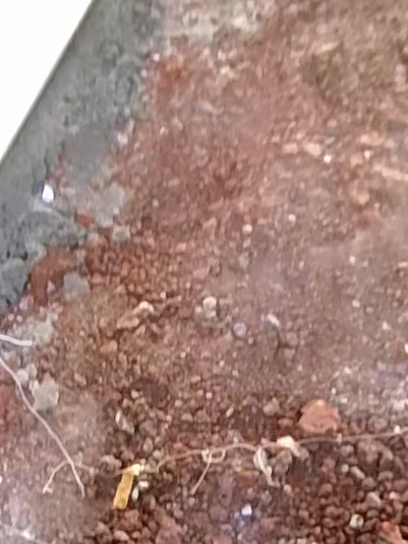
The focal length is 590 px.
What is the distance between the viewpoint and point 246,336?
2.203 ft

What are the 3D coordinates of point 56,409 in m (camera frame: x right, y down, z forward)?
(-0.165, 0.155, 0.654)

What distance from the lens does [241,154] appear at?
0.78 meters

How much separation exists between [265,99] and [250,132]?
5.5 centimetres

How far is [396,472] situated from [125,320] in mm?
352

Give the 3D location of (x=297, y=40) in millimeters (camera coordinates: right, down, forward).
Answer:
(127, -300, 851)

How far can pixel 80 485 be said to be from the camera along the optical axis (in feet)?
2.02

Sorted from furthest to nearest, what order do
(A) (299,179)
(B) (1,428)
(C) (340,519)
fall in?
(A) (299,179) → (B) (1,428) → (C) (340,519)

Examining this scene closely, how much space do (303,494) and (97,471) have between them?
0.741ft

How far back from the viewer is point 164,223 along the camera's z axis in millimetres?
768

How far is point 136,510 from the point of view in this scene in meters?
0.60

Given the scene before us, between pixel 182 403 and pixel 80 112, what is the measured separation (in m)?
0.40

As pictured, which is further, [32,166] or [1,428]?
[32,166]

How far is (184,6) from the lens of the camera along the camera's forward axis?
88.6cm

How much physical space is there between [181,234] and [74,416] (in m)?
0.26

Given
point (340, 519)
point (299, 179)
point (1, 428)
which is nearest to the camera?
point (340, 519)

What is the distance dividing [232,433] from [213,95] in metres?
0.44

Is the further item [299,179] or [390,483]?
[299,179]

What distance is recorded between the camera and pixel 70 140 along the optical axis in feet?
2.62

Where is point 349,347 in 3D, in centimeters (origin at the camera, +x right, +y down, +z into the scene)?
(16.8, 8.8, 67.2)

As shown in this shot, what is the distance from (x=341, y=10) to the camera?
862 millimetres

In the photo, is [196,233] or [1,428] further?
[196,233]

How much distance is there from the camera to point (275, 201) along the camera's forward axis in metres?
0.73
